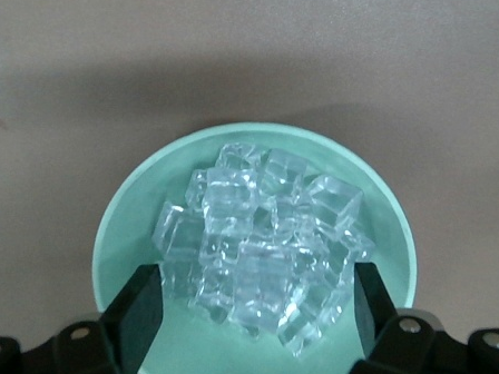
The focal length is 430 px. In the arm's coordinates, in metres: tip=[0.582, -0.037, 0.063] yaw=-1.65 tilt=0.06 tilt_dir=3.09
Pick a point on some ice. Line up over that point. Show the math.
Ice: pixel (261, 253)
Where the gripper would land: (261, 232)
Gap right in the image ≈ 0.000 m
Gap up in the image ≈ -0.010 m
Image right, in the arm's axes = (cos(yaw), sin(yaw)) = (cos(-1.65), sin(-1.65)) = (-0.079, -0.997)
Image up, in the arm's axes = (-sin(yaw), cos(yaw)) = (0.997, -0.079)
Move = gap right · image right + gap up · image up = 0.000 · (-0.079, -0.997) + (-0.010) · (0.997, -0.079) = (-0.010, 0.001) m
Goal = tip + move = (0.582, -0.037) + (-0.010, 0.001) = (0.572, -0.036) m
Distance to move = √((-0.010)² + 0.001²) = 0.010 m
Already lined up (within 0.02 m)? 0.010 < 0.02, so yes
